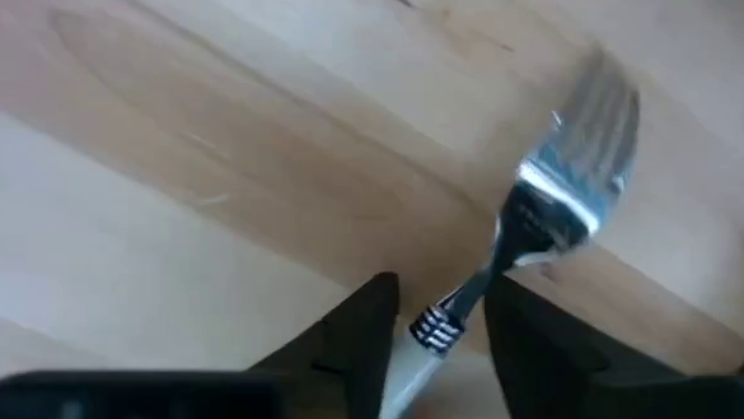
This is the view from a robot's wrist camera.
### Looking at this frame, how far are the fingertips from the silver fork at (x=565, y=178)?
The fingertips are 1.6 in from the silver fork at (x=565, y=178).

